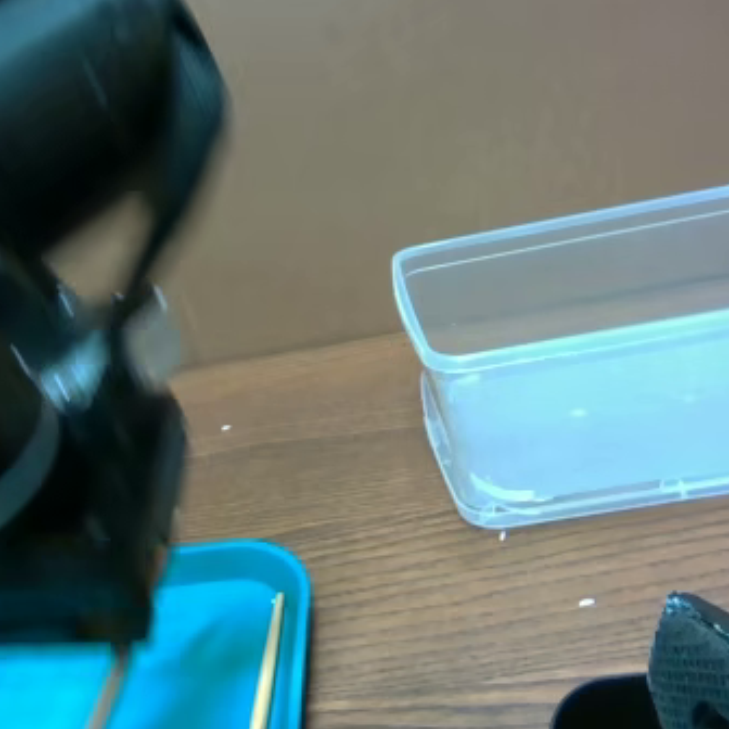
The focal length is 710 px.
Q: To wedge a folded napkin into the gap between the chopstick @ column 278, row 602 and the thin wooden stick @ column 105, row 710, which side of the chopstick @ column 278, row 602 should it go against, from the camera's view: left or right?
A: left
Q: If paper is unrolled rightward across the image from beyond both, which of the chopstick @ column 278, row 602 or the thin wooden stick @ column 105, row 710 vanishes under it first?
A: the thin wooden stick
